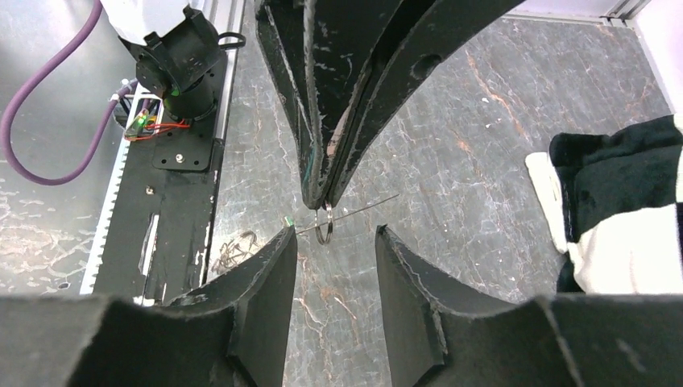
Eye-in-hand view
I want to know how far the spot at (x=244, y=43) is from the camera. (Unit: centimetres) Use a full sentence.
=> The z-distance from the camera to the spot at (x=244, y=43) is 48.1 cm.
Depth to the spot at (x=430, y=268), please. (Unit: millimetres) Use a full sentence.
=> From where the picture was taken, the spot at (x=430, y=268) is about 97 mm away.
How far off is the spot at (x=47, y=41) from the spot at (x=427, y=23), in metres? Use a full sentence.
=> The spot at (x=47, y=41) lies at a distance from the spot at (x=427, y=23) of about 0.629 m.
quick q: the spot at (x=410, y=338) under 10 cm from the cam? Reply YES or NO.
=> YES.
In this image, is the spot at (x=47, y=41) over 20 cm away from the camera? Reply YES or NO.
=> YES.
